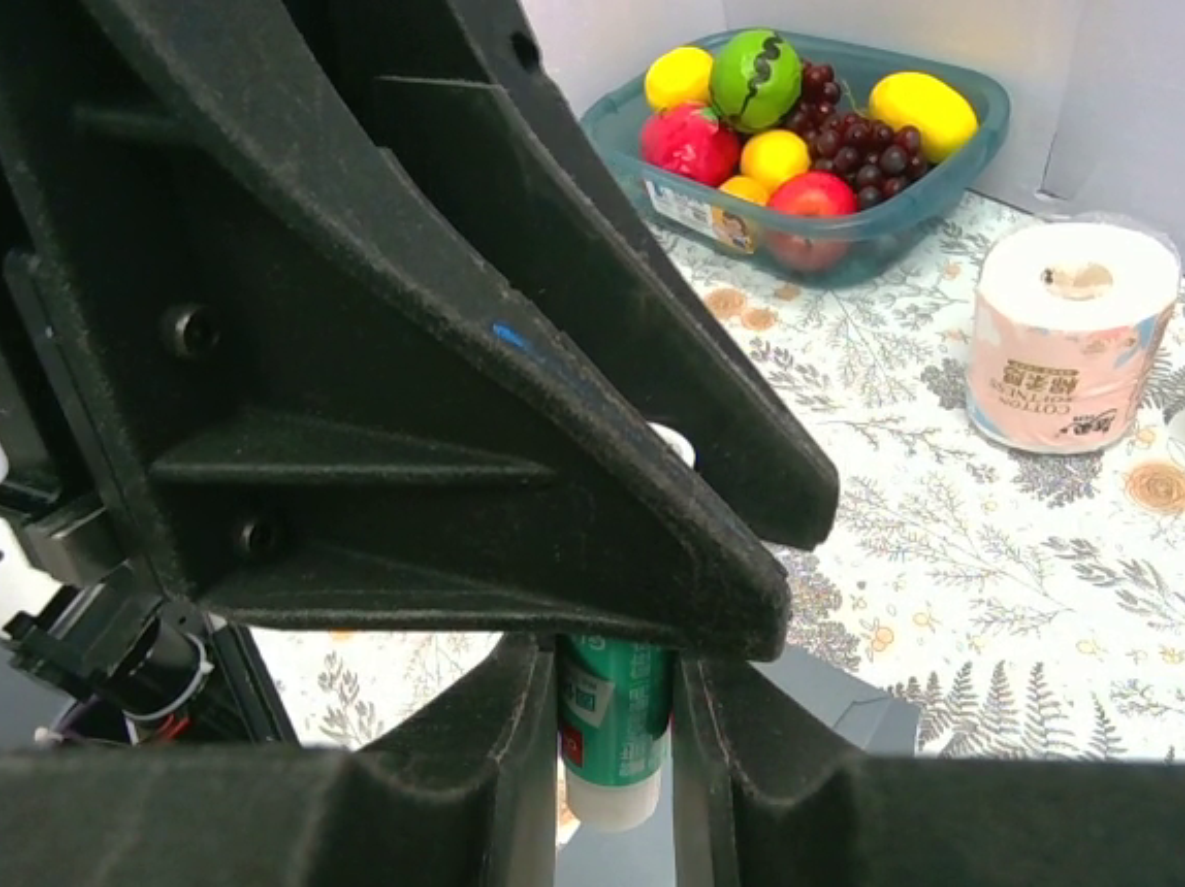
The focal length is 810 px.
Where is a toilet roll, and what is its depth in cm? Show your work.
Position in the image: (1076, 293)
Edge pixels: (1060, 452), (1086, 218)
Size in pixels = sqrt((1086 - 1060)^2 + (452 - 218)^2) = 235 px
Real size: about 14.5 cm
Depth = focal length * real size / size in pixels = 810 * 14.5 / 235 = 50.0 cm
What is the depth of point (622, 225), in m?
0.113
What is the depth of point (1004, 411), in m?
0.519
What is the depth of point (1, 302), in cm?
9.2
